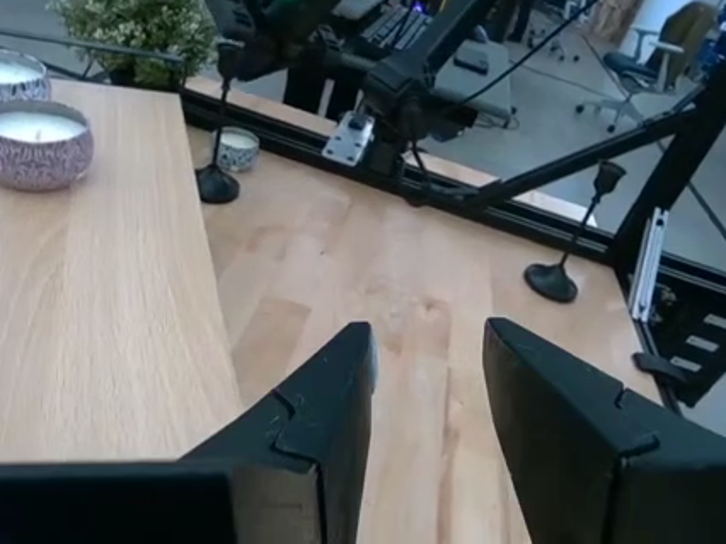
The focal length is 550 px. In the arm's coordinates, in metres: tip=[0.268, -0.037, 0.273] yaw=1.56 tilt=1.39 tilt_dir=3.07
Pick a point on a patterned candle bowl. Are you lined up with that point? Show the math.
Patterned candle bowl: at (33, 133)
Going straight down, the gripper lands: below the picture
Gap right in the picture ≈ -0.190 m
Gap up in the picture ≈ 0.227 m
Picture right, in the arm's axes = (cos(yaw), sin(yaw)) = (cos(1.56), sin(1.56)) = (0.011, 1.000)
Picture up, in the arm's axes = (-sin(yaw), cos(yaw)) = (-1.000, 0.011)
Move = gap right × picture right + gap up × picture up = -0.190 × (0.011, 1.000) + 0.227 × (-1.000, 0.011) = (-0.229, -0.188) m
Goal = tip + move = (0.268, -0.037) + (-0.229, -0.188) = (0.039, -0.225) m
Distance to move = √((-0.229)² + (-0.188)²) = 0.296 m
Lined up (within 0.02 m)? 0.296 ≥ 0.02, so no
